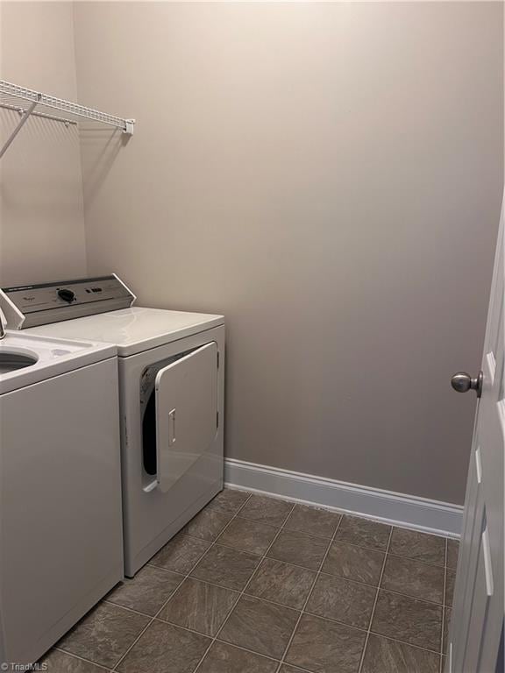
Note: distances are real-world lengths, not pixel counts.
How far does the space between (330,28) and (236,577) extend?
7.11 ft

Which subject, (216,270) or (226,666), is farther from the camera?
(216,270)

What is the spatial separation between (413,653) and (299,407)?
1.04 m

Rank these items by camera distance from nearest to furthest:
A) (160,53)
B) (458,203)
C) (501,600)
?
(501,600)
(458,203)
(160,53)

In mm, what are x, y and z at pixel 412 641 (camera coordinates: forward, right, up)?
(1550, 515, -981)

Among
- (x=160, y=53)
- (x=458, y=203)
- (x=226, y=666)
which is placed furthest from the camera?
(x=160, y=53)

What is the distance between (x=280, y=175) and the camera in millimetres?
2094

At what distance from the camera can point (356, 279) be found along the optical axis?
205 cm

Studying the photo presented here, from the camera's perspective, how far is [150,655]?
4.83 ft

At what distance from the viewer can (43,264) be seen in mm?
2311

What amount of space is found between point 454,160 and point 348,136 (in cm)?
43

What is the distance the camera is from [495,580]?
66 cm

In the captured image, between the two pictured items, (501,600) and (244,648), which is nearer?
(501,600)

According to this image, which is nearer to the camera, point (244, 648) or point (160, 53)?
point (244, 648)

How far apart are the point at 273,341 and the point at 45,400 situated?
1.14 m

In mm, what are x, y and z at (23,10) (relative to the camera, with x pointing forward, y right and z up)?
(2057, -980, 1395)

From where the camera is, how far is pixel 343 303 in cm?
210

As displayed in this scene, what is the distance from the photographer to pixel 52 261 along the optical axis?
7.74 feet

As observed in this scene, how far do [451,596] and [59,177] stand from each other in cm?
247

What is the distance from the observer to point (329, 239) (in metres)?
2.06

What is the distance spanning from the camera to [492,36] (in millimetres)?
1710

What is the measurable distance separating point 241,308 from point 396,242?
2.49ft

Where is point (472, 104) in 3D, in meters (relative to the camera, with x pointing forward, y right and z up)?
(1.77, 0.81, 0.85)
